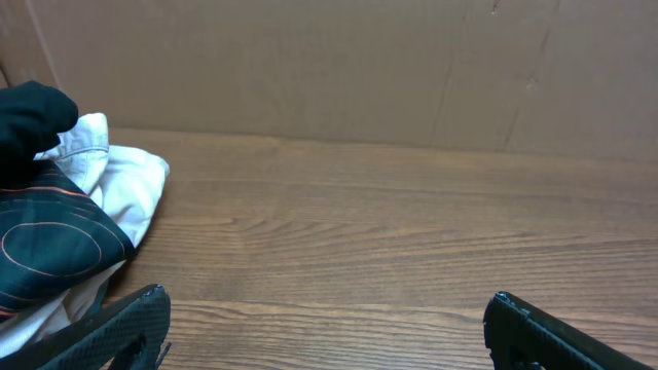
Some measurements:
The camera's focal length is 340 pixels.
Operator: Relative to the hand, does the black garment located at (65, 242) fall on the left or right?
Robot: left
Operator: What's the forward offset of the black garment located at (65, 242) from the fingertips along the tool axis in cm? Roughly is fine. Digits only.
Robot: 10
